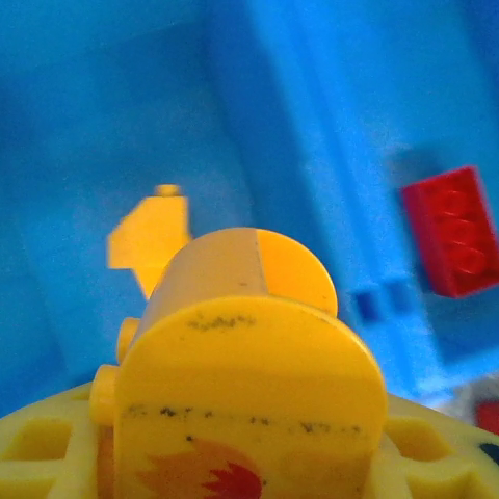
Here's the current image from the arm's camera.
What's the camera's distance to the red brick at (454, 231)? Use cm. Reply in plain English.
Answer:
The z-distance from the camera to the red brick at (454, 231) is 21.3 centimetres.
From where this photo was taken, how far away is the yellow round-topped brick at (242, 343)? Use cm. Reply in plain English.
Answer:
The yellow round-topped brick at (242, 343) has a depth from the camera of 5.2 centimetres.
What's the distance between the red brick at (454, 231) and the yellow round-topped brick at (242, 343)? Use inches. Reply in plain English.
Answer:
The actual distance between the red brick at (454, 231) and the yellow round-topped brick at (242, 343) is close to 8.0 inches.
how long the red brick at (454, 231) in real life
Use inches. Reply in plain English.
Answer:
The estimate for the length of the red brick at (454, 231) is 2.5 inches.
